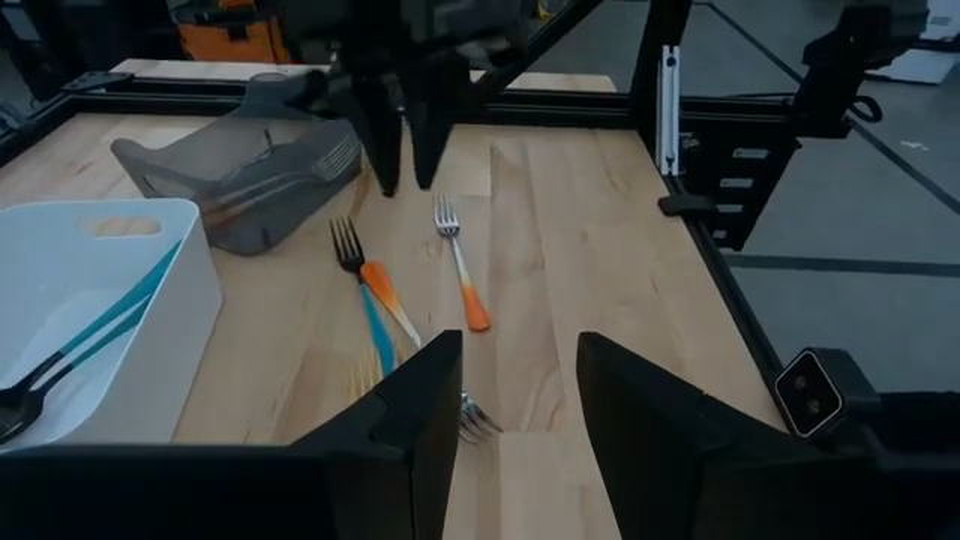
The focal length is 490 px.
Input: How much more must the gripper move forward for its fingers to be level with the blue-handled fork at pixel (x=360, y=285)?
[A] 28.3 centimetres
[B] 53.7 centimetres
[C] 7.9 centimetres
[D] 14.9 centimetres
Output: A
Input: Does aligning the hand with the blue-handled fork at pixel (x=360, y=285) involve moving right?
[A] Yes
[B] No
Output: B
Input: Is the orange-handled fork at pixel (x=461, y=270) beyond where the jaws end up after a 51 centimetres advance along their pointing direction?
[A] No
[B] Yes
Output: A
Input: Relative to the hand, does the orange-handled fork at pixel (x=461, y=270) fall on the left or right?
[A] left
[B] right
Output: A
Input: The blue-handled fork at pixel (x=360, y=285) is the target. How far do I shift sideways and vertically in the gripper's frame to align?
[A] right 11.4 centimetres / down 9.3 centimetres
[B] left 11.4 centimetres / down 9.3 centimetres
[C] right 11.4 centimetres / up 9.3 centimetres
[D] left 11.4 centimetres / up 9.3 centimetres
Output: B
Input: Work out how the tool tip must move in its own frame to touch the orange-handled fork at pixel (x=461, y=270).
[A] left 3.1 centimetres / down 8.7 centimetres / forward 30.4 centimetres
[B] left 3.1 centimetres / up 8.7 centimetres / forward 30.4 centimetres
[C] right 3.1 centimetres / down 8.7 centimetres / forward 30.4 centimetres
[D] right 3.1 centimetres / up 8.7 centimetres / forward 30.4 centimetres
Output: A
